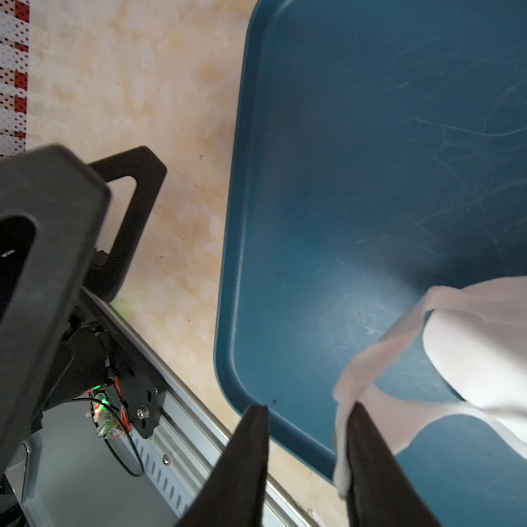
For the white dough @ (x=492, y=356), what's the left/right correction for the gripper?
Right: 0.085 m

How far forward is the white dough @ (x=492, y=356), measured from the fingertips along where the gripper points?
0.038 m

